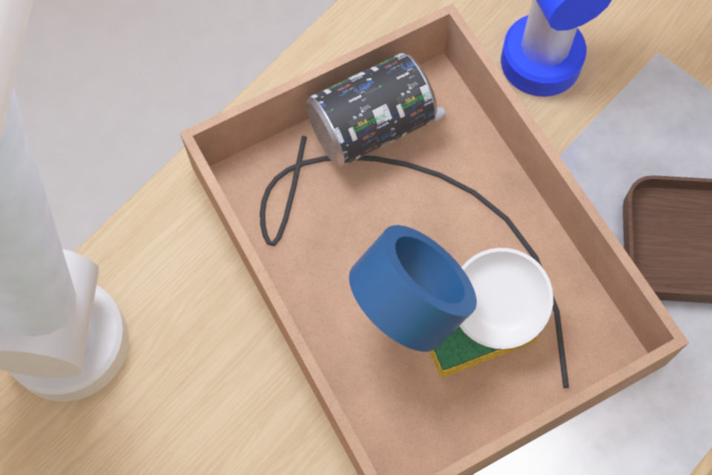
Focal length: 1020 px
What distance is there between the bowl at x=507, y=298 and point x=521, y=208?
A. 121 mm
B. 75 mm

A.

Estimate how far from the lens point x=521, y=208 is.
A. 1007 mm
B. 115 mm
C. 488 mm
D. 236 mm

A.

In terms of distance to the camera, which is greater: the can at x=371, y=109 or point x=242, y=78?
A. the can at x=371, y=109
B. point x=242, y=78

B.

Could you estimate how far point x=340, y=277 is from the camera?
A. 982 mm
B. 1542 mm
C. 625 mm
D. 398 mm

A.

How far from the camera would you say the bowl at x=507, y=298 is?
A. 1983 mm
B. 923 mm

B.

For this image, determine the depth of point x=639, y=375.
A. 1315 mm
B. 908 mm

B.

